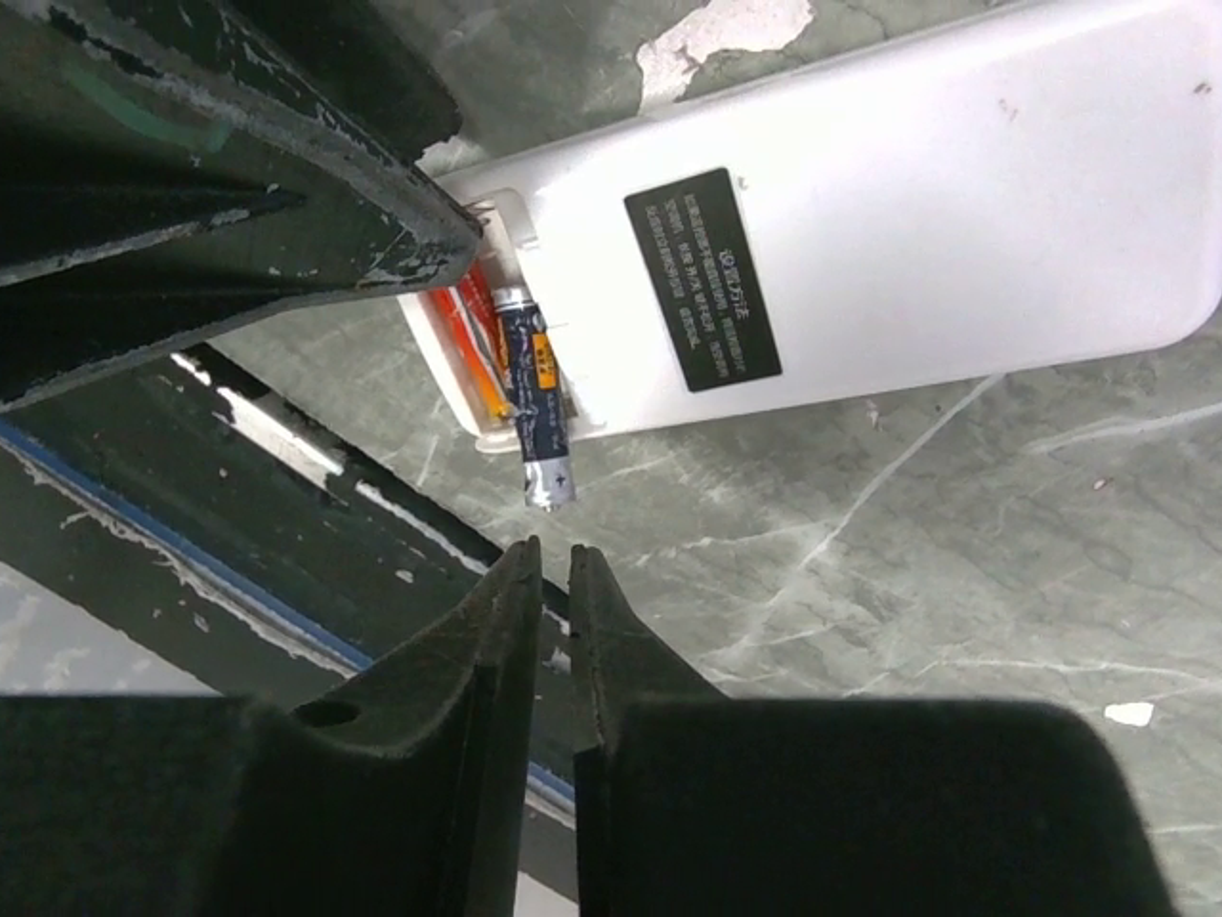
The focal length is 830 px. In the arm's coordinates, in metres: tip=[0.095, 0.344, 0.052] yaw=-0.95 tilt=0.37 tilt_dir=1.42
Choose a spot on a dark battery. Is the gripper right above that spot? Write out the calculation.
Dark battery: pixel (537, 413)
Going straight down, the gripper lands at: (576, 507)
Offset right in the picture: about -0.008 m
Offset up in the picture: about 0.018 m
Picture right, in the arm's axes = (cos(yaw), sin(yaw)) = (cos(-0.95), sin(-0.95)) = (0.582, -0.813)
Picture up, in the arm's axes = (-sin(yaw), cos(yaw)) = (0.813, 0.582)
Move = offset right * picture right + offset up * picture up = -0.008 * (0.582, -0.813) + 0.018 * (0.813, 0.582) = (0.010, 0.017) m
Goal = tip + move = (0.095, 0.344) + (0.010, 0.017) = (0.105, 0.361) m
Distance to move = sqrt(0.010^2 + 0.017^2) = 0.01972 m
Lined up (within 0.02 m)? 0.01972 < 0.02, so yes
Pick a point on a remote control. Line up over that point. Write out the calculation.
Remote control: pixel (909, 213)
Going straight down, the gripper lands at: (576, 507)
Offset right in the picture: about 0.049 m
Offset up in the picture: about 0.061 m
Picture right, in the arm's axes = (cos(yaw), sin(yaw)) = (cos(-0.95), sin(-0.95)) = (0.582, -0.813)
Picture up, in the arm's axes = (-sin(yaw), cos(yaw)) = (0.813, 0.582)
Move = offset right * picture right + offset up * picture up = 0.049 * (0.582, -0.813) + 0.061 * (0.813, 0.582) = (0.078, -0.004) m
Goal = tip + move = (0.095, 0.344) + (0.078, -0.004) = (0.173, 0.340) m
Distance to move = sqrt(0.078^2 + (-0.004)^2) = 0.078 m
Already lined up (within 0.02 m)? 0.078 >= 0.02, so no
